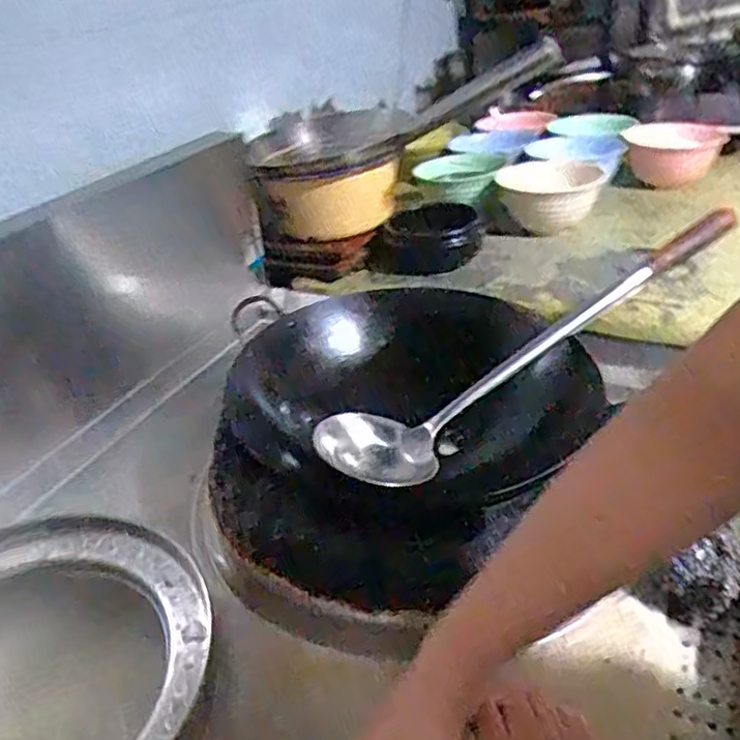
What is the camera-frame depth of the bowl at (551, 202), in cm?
110.9
